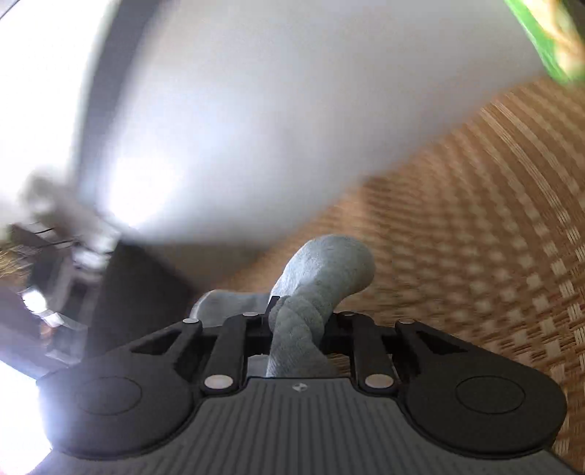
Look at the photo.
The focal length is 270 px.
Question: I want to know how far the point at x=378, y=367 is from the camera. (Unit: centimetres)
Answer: about 6.5 centimetres

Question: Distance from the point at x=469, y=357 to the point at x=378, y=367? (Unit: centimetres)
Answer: about 2.8 centimetres

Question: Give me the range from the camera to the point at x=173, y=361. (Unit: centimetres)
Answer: about 6.4 centimetres

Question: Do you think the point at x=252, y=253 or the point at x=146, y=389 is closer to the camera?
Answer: the point at x=146, y=389

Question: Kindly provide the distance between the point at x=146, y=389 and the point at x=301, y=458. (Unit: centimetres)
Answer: about 3.9 centimetres

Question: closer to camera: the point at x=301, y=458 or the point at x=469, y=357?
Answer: the point at x=301, y=458

